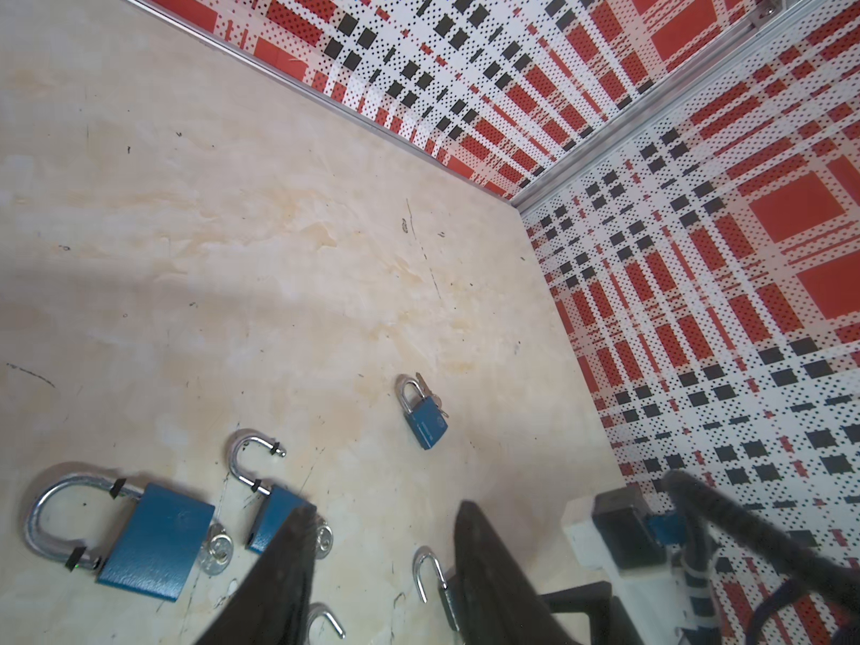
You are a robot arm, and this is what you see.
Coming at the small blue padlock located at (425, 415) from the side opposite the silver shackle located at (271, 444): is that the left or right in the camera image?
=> right
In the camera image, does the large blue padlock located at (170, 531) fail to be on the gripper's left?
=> no
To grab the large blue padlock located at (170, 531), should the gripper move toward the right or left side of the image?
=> left
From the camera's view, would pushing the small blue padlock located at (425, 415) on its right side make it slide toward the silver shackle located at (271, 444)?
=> yes
